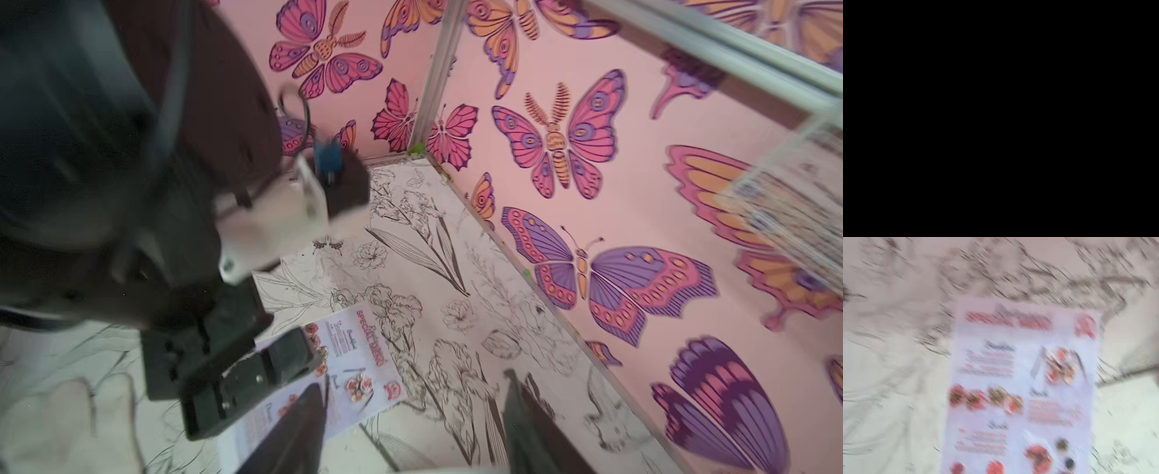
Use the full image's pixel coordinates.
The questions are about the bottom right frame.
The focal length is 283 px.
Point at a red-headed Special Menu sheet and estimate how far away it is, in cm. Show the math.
Pixel: (1018, 423)
Edges: (946, 418), (1091, 435)
Apparent size = √((1091 - 946)² + (435 - 418)²) = 146 px
True size ≈ 13.4 cm
Distance = focal length × true size / apparent size = 283 × 13.4 / 146 = 26.0 cm
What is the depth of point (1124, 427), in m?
0.264
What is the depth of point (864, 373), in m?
0.262
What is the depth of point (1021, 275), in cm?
27.7
